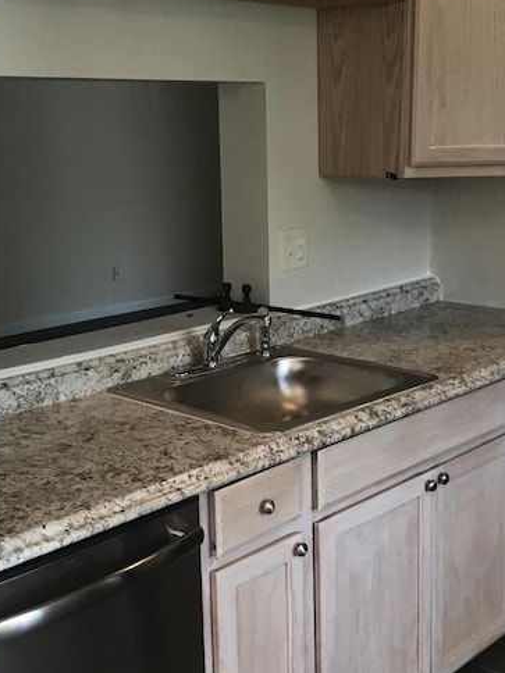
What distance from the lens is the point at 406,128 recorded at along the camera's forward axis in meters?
2.61

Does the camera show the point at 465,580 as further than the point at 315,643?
Yes

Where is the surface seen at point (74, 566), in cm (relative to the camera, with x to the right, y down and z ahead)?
(-28, 36, 152)

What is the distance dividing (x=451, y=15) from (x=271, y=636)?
166cm

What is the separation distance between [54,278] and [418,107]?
261 cm

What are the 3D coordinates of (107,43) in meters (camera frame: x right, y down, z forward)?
(-0.33, -0.66, 2.19)

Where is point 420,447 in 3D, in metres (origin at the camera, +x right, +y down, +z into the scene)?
(0.39, 0.26, 2.23)

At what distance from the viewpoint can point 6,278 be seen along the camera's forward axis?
4613 millimetres

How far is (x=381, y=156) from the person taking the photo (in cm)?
268

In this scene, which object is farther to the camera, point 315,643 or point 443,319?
point 443,319

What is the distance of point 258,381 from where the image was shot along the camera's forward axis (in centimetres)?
246

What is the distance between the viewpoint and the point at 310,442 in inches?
74.9

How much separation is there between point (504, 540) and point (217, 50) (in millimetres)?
1496

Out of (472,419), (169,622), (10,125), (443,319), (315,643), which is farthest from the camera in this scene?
(10,125)

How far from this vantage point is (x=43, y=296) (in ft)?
15.2

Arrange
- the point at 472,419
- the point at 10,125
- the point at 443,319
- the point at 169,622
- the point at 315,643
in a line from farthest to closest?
the point at 10,125
the point at 443,319
the point at 472,419
the point at 315,643
the point at 169,622

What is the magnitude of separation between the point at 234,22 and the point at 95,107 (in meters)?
2.44

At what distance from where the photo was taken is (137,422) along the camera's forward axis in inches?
78.7

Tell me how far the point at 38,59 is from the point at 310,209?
1.00 meters

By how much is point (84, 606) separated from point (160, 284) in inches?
143

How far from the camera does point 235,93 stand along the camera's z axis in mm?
2659

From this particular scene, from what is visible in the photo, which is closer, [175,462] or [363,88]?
[175,462]

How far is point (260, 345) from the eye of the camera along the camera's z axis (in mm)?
2570
